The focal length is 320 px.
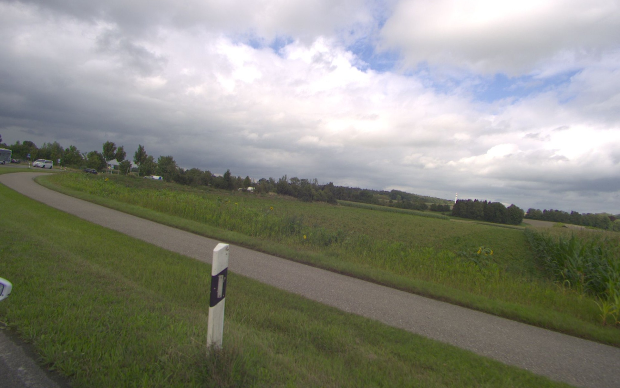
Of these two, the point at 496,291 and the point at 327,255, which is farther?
the point at 327,255

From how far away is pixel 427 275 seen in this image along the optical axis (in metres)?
8.30

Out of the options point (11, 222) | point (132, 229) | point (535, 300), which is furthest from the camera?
point (132, 229)

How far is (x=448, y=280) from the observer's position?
26.1 feet

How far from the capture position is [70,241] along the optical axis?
689cm

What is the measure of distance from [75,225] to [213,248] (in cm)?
385

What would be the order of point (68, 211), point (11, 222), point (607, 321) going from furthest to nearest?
point (68, 211)
point (11, 222)
point (607, 321)

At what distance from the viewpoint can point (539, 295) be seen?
23.9 feet

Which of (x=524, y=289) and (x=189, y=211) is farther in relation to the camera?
(x=189, y=211)

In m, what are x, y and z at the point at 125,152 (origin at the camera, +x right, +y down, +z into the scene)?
(-43.88, -11.48, 75.08)

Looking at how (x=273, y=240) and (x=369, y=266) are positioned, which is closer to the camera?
(x=369, y=266)

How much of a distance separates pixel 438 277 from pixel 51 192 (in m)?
22.8

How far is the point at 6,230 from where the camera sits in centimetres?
703

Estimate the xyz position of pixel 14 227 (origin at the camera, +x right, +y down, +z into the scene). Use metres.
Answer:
(-6.89, 0.56, 7.39)

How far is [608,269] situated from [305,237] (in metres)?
9.86

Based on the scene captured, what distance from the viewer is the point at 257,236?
1115 cm

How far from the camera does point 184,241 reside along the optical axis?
929 centimetres

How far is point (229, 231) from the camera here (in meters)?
11.4

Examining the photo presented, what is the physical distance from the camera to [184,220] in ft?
41.5

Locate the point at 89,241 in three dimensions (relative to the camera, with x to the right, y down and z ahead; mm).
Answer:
(-4904, 830, 7034)

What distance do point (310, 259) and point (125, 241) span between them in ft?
15.1

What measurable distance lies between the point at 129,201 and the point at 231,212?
7.70m

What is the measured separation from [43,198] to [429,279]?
1754 centimetres
